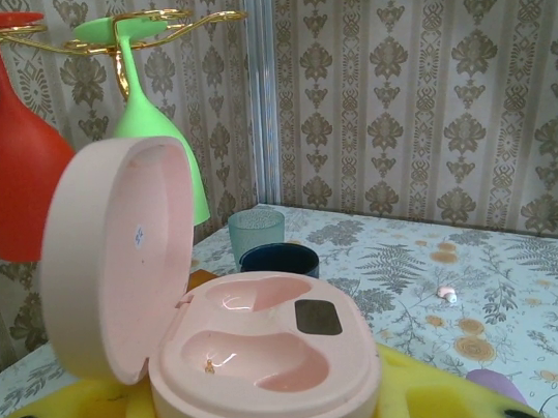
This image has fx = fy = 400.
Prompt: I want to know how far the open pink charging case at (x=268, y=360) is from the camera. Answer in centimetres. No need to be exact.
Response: Its depth is about 7 cm.

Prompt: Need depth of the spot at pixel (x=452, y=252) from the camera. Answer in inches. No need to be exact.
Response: Estimated at 25 in.

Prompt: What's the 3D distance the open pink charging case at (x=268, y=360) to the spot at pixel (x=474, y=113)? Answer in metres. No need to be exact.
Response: Roughly 0.76 m.

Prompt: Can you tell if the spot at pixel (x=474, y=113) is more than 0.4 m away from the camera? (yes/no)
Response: Yes

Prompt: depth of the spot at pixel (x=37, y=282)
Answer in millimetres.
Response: I'd estimate 463 mm.

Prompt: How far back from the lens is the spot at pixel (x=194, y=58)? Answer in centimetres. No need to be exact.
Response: I'd estimate 68 cm.

